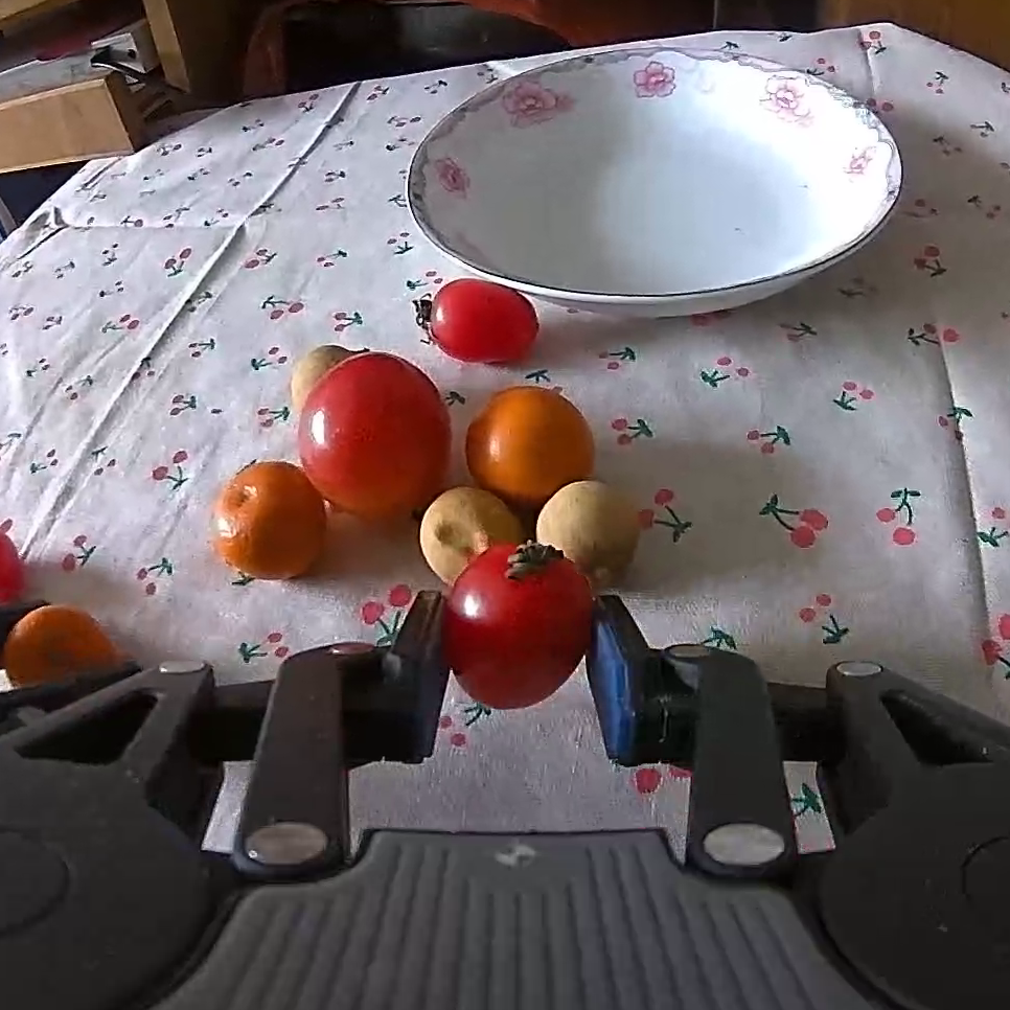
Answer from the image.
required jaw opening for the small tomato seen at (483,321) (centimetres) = 2.6
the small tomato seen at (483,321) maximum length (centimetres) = 4.1
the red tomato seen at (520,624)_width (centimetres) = 2.9
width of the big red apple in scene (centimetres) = 4.1
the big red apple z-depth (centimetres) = 19.7
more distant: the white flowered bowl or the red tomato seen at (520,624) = white flowered bowl
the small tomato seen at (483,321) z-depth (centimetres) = 24.2
